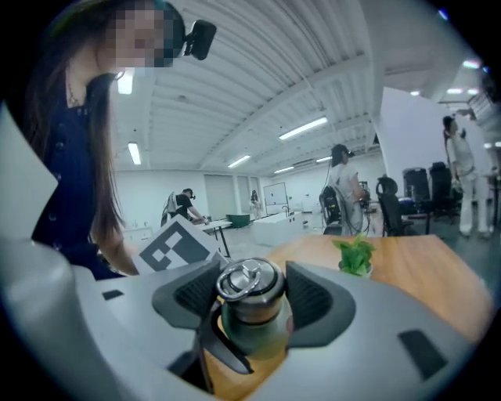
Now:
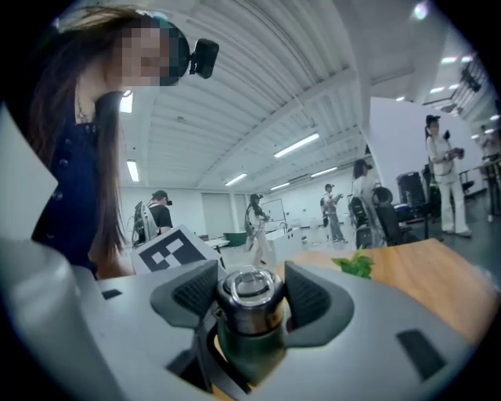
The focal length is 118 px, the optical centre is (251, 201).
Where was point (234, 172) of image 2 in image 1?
[237, 154]
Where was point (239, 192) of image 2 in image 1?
[242, 174]
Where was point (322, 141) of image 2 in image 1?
[330, 126]
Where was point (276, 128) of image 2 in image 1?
[283, 109]
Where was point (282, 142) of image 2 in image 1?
[289, 124]
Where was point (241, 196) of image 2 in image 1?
[244, 178]
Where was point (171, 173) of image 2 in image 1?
[173, 154]
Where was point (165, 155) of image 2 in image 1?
[167, 136]
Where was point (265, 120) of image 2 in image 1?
[272, 100]
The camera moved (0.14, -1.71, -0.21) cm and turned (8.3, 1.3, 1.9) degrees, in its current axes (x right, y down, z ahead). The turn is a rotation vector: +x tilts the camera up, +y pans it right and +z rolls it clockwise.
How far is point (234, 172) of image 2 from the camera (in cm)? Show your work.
In image 1: (237, 154)
Lens distortion: small
Without the rotation = (237, 154) rotated by (-8.3, -1.3, -1.9) degrees = (234, 173)
Parallax in y = 173 − 172 = 1 px, too small to triangulate
Estimated depth ≈ 430.7 cm
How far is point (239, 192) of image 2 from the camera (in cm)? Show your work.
In image 1: (242, 174)
Lens distortion: small
Without the rotation = (242, 174) rotated by (-8.3, -1.3, -1.9) degrees = (239, 192)
Parallax in x = 239 − 239 = 0 px, too small to triangulate
Estimated depth ≈ 525.3 cm
